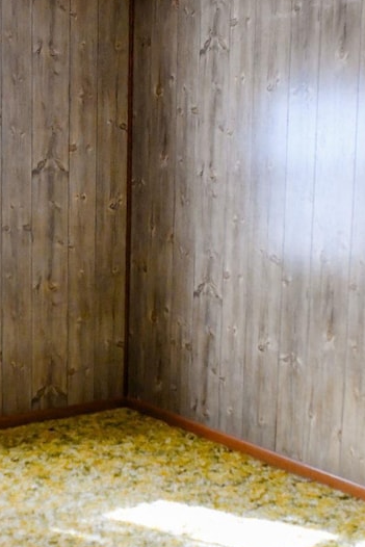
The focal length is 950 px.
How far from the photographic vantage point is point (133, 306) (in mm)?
5599

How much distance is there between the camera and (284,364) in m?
4.68

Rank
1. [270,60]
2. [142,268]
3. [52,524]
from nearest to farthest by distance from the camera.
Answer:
[52,524], [270,60], [142,268]

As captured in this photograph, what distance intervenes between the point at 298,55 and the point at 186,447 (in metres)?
2.04

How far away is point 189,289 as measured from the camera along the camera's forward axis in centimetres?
521

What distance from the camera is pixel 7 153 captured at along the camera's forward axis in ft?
16.5

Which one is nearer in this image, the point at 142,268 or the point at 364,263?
the point at 364,263

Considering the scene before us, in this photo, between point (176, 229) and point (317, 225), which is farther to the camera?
point (176, 229)

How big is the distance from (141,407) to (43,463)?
1020 mm

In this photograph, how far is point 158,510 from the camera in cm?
411

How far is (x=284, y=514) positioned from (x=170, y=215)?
1.87 meters

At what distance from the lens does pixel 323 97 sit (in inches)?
173

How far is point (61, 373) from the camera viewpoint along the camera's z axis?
5416mm

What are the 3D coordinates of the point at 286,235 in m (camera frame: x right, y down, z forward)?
(0.50, -0.18, 4.62)

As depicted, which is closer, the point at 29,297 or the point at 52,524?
the point at 52,524

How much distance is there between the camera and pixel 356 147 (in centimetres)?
426

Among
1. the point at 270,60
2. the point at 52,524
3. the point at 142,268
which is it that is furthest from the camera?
the point at 142,268

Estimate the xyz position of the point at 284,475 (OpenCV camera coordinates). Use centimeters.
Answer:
(49, 97, 460)

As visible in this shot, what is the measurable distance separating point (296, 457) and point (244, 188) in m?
1.35

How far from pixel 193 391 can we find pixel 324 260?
3.97 feet

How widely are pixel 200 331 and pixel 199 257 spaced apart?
40 cm

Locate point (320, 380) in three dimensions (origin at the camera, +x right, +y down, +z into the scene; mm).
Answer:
(647, 500, 4505)

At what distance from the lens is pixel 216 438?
506 cm
